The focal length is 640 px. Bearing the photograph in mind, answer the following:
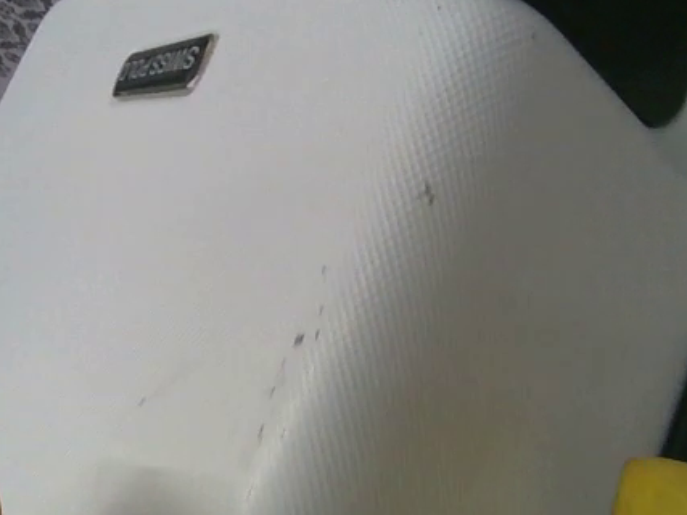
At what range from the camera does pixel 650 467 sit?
0.293 ft

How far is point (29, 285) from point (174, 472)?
0.109 meters

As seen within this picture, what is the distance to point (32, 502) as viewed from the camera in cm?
13.0

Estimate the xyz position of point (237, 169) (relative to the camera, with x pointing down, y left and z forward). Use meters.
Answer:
(-0.018, 0.022, 0.129)

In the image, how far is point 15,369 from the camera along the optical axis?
16.8 centimetres

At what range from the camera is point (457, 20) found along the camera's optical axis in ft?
0.333

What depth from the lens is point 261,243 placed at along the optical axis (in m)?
0.113

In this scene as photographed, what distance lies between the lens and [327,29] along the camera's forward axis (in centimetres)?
12.0

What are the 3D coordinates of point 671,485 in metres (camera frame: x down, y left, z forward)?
(0.029, -0.042, 0.084)

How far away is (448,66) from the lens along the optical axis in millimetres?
103

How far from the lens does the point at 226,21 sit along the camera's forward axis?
0.504ft

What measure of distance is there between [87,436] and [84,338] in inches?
1.04

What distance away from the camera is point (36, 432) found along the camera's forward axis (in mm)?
143

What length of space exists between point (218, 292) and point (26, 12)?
0.518 m

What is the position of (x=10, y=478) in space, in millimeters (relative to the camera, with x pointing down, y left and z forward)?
(52, 78, 142)

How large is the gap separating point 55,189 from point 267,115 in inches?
4.29
